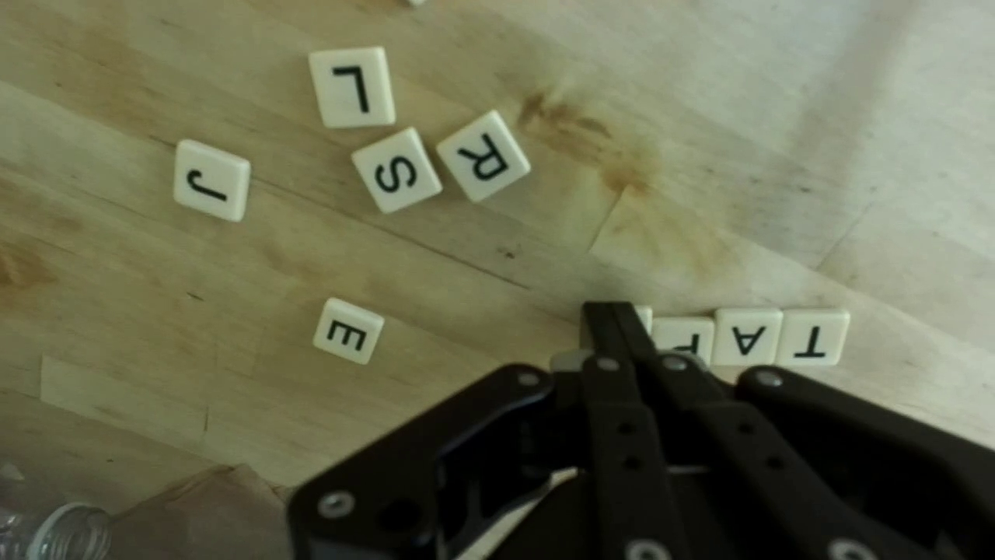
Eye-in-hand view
> Would a 3 centimeters slot accommodate the letter block at [350, 325] widthwise? Yes or no?
Yes
> how far away is the letter block at [350, 325] from the camera in this shot
(Unit: cm)
17.8 centimeters or so.
